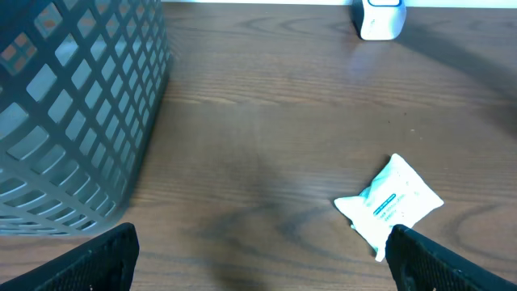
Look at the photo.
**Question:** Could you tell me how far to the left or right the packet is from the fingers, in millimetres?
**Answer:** right 172

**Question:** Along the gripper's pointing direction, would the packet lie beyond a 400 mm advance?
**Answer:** No.

